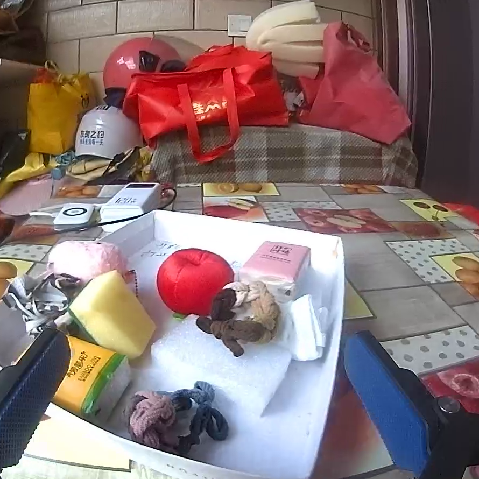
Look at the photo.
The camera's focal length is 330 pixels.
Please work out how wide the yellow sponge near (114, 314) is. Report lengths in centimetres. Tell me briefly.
Around 6.3 cm across.
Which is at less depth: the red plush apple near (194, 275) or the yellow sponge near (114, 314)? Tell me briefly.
The yellow sponge, I think.
